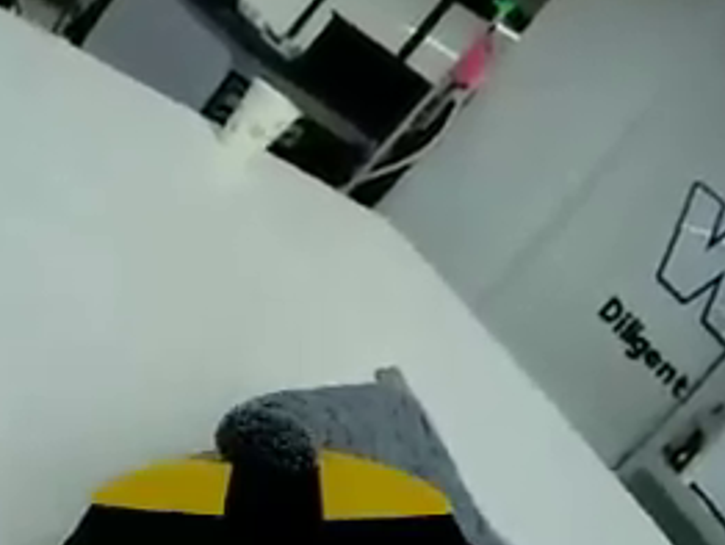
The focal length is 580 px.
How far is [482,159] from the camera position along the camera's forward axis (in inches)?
106.00

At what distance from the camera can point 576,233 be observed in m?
2.56

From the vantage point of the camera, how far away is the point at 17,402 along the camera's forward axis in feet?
0.59

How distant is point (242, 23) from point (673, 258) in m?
2.32

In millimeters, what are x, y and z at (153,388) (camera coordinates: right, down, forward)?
(-91, 54, 247)

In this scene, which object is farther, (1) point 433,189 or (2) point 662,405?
(1) point 433,189

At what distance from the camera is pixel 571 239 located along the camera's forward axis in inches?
101.11

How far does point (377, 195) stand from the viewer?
2.93 meters

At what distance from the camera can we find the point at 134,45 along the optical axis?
2.28m

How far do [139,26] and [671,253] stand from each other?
2.58 metres

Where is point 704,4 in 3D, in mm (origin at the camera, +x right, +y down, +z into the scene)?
(1735, -1199, 2294)

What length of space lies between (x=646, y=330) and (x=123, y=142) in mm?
2478

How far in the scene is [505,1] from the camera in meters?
3.60

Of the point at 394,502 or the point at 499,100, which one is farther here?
the point at 499,100

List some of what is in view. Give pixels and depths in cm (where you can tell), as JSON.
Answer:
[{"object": "grey towel", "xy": [405, 452]}, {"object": "small white cup", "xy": [253, 112], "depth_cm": 66.4}]

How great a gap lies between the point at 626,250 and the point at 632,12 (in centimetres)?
112.9

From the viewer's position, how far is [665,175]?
241.9 cm

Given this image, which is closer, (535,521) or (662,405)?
(535,521)
